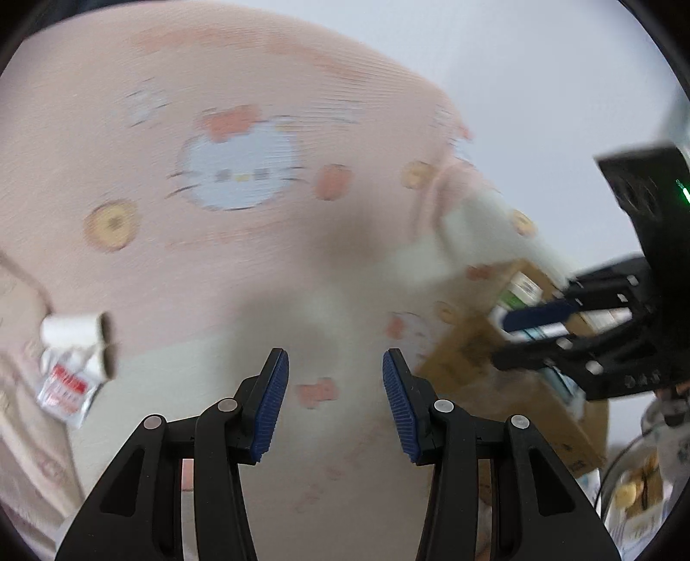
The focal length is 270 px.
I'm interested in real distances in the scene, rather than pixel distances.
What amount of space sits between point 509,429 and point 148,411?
0.32 m

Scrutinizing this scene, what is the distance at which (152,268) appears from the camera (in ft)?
1.02

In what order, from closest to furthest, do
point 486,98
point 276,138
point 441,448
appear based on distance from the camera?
point 441,448
point 276,138
point 486,98

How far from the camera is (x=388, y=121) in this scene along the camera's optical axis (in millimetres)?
408

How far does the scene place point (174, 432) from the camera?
6.3 centimetres

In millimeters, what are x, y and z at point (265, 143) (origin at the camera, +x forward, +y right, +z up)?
(328, -110, 208)

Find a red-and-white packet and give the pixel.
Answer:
[65,389]

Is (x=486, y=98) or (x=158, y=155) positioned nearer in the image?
(x=158, y=155)

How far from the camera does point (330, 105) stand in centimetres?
34.2

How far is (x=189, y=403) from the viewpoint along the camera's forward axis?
0.801 feet

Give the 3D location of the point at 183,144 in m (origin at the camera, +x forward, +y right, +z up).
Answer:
(0.273, -0.214, 0.195)

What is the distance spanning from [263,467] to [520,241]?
0.54 meters

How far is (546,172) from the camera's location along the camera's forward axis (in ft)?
1.38

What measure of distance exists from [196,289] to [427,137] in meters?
0.52

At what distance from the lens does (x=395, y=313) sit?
1.513 ft

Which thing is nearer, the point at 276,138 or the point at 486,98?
the point at 276,138

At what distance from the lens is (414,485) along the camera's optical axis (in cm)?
25.0

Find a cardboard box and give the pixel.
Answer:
(466, 358)

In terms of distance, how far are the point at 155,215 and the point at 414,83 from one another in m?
0.51
